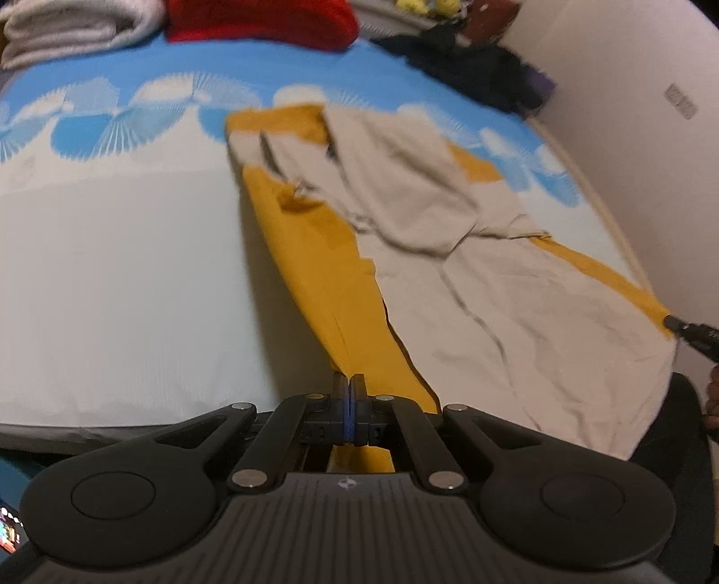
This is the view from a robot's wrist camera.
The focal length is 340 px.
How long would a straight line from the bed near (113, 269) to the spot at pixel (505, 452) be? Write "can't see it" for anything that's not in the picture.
15.3 in.
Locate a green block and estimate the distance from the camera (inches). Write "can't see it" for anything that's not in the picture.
can't see it
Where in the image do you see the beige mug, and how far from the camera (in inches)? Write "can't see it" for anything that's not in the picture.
can't see it
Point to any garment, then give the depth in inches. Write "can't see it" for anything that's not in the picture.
(472, 278), 17.7 in
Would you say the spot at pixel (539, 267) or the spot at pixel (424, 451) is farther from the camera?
The spot at pixel (539, 267).
